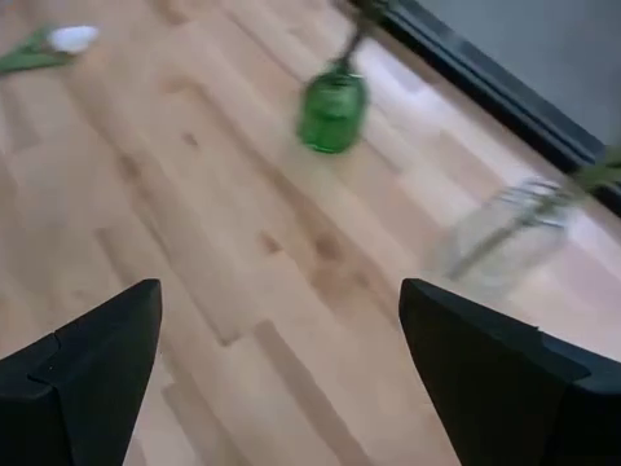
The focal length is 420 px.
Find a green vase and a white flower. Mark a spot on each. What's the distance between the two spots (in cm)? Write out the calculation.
Green vase: at (335, 97), depth ~ 37.8 cm
White flower: at (70, 39), depth ~ 48.0 cm
Offset across the image ~ 30.1 cm
Depth offset = 48.0 - 37.8 = 10.2 cm
Total distance = sqrt(offset across the image**2 + depth offset**2) = sqrt(30.1**2 + 10.2**2) = 31.8 cm
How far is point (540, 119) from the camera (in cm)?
41.8
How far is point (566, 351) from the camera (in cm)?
6.7
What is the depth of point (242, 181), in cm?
40.8
